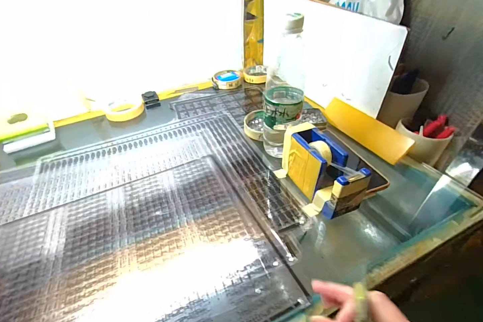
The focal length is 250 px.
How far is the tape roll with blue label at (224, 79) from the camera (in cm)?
72.8
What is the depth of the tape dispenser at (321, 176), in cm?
37.0
